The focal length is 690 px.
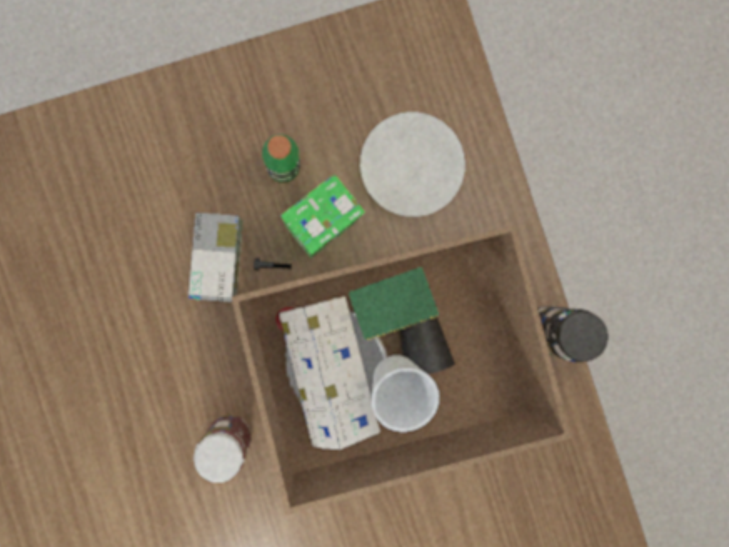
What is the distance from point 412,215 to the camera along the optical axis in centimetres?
109.7

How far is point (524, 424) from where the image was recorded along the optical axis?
3.439 ft

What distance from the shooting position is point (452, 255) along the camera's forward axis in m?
1.116

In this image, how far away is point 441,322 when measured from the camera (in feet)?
3.650

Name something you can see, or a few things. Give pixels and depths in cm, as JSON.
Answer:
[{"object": "sponge", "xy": [392, 304], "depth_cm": 95.4}, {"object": "plate", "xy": [412, 164], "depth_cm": 111.2}, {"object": "cup", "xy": [402, 394], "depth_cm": 98.6}, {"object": "bottle", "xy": [281, 157], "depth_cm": 94.5}]

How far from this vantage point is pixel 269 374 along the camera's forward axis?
42.90 inches

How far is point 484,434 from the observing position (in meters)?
1.047

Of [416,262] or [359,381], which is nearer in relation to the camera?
[359,381]

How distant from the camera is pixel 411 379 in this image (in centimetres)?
98.3

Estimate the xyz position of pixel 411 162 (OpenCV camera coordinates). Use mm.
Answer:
(75, -179, 1112)

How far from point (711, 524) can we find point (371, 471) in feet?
4.225

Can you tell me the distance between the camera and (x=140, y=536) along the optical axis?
107.3cm

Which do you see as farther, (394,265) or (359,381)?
(394,265)

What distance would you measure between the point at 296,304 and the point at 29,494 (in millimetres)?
509

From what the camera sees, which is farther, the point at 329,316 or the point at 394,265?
the point at 394,265

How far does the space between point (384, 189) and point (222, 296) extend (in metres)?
0.308

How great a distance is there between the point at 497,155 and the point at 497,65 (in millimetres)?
798

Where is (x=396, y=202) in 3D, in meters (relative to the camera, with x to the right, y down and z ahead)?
(0.051, -0.113, 1.100)
